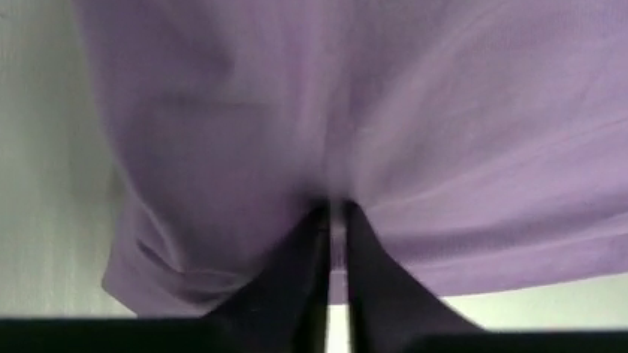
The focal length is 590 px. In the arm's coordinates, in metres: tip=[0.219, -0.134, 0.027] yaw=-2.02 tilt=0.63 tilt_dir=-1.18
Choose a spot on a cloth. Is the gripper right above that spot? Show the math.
Cloth: at (450, 9)
Spot straight below the gripper: (329, 216)
Error right in the image ≈ 0.031 m
Error up in the image ≈ 0.051 m
Image right, in the arm's axes = (cos(yaw), sin(yaw)) = (cos(-2.02), sin(-2.02)) = (-0.434, -0.901)
Image up, in the arm's axes = (-sin(yaw), cos(yaw)) = (0.901, -0.434)
Move = error right × image right + error up × image up = 0.031 × (-0.434, -0.901) + 0.051 × (0.901, -0.434) = (0.032, -0.050) m
Target = tip + move = (0.219, -0.134) + (0.032, -0.050) = (0.251, -0.184) m
Distance to move = √(0.032² + (-0.050)²) = 0.059 m
Lined up (within 0.02 m)? 0.059 ≥ 0.02, so no
